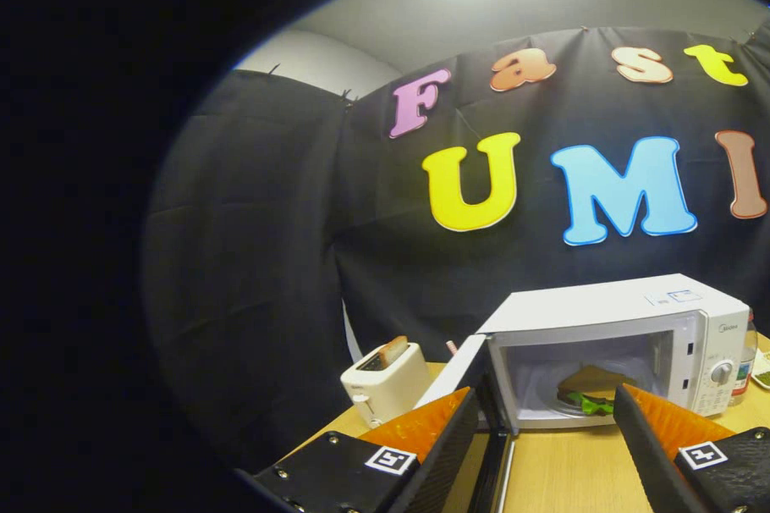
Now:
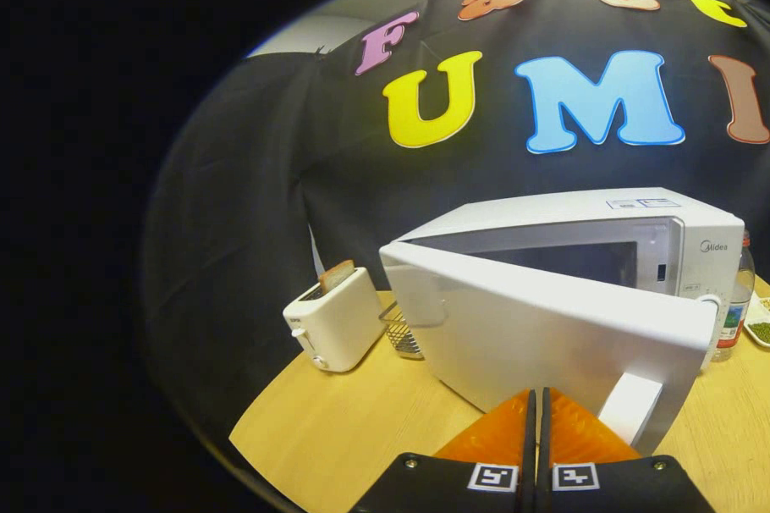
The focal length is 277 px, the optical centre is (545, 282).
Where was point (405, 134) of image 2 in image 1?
[449, 216]
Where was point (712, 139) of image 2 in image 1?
[718, 219]
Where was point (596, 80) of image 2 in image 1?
[622, 172]
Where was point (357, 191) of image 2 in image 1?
[397, 263]
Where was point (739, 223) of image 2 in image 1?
[746, 307]
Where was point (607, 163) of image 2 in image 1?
[632, 252]
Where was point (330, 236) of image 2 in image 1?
[362, 302]
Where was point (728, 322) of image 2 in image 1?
[739, 376]
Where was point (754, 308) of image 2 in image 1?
[759, 362]
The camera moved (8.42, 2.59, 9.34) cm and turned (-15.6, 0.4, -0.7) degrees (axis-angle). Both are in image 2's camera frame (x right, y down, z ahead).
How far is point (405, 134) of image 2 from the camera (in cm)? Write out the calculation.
Match in image 1: (449, 216)
Lens distortion: too large to triangulate
Estimated depth ≈ 55.3 cm
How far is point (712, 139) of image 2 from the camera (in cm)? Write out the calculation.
Match in image 1: (718, 219)
Lens distortion: too large to triangulate
Estimated depth ≈ 45.5 cm
